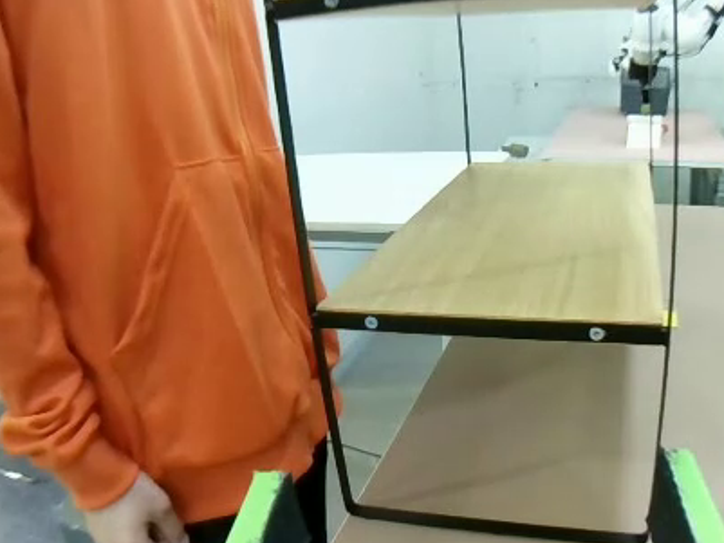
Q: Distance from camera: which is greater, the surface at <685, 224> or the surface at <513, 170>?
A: surface at <685, 224>
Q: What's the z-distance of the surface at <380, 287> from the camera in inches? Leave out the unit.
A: 15.7
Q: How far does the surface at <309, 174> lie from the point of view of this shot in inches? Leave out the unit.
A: 60.2
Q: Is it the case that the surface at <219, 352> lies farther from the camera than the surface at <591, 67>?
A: no
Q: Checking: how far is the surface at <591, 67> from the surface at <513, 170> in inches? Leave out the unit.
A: 117.4
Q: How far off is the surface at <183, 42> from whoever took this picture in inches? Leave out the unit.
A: 20.9
